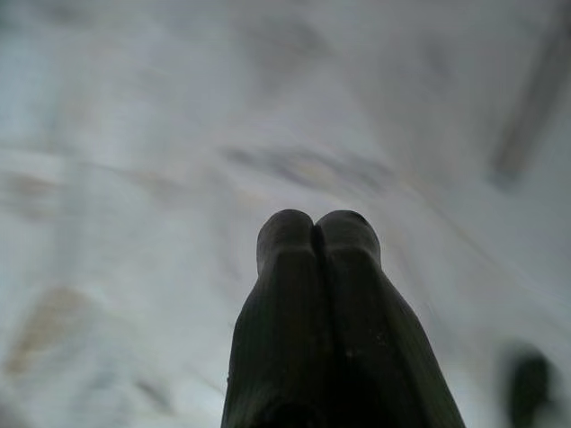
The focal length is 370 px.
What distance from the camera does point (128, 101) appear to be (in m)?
0.914

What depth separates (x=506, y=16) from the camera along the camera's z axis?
82.7 cm

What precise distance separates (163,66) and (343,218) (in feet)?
3.151

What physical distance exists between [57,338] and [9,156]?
1.694 feet

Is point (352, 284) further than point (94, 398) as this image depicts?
No

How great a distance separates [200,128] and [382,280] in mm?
839

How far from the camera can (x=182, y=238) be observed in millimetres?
806

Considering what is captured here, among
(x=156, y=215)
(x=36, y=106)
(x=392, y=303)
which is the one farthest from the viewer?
(x=36, y=106)

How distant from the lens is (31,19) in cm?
93.8

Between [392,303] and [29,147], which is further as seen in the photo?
[29,147]

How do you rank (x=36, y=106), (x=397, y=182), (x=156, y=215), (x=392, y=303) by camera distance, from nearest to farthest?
(x=392, y=303) → (x=397, y=182) → (x=156, y=215) → (x=36, y=106)

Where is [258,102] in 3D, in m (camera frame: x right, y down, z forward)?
(-0.062, -0.255, 0.831)

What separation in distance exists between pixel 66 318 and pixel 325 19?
92.0cm

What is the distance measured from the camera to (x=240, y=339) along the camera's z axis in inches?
2.54

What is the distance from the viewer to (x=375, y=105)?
800mm

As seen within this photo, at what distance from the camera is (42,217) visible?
921 millimetres

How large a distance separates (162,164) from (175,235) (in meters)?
0.173

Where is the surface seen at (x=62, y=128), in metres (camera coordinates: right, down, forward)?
(-0.575, -0.221, 0.937)

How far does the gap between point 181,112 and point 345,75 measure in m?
0.394

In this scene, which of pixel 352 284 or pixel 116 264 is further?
pixel 116 264

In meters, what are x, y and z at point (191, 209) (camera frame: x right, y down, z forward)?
(-0.208, -0.009, 0.813)

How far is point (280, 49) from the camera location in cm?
84.4

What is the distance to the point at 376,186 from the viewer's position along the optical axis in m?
0.722
